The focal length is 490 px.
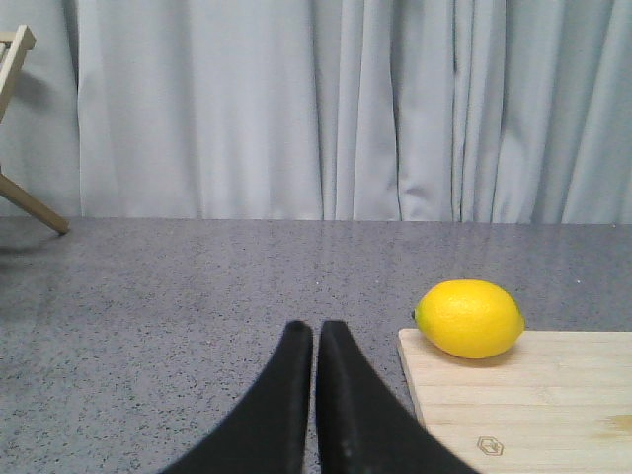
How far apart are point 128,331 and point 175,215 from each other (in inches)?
11.96

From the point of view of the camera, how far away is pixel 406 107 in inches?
28.61

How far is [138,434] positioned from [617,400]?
1.212 ft

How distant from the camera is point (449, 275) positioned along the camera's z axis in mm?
610

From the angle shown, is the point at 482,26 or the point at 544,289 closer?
the point at 544,289

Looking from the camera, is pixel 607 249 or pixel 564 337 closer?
pixel 564 337

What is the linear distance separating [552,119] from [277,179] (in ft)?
1.373

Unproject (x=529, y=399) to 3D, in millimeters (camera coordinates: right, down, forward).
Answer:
(166, 142, 383)

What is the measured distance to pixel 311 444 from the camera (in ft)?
1.183

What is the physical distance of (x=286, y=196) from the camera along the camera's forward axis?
0.756 meters

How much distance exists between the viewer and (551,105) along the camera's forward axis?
71.3 cm

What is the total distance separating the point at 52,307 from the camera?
1.711 ft

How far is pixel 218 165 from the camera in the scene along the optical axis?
749mm

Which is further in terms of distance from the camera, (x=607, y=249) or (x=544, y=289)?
(x=607, y=249)

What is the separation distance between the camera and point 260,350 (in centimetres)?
46.1

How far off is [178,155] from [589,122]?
0.609 metres

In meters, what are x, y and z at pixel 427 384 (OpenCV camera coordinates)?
(0.089, 0.135, 0.394)

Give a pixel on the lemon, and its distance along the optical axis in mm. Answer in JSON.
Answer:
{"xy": [470, 317], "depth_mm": 398}
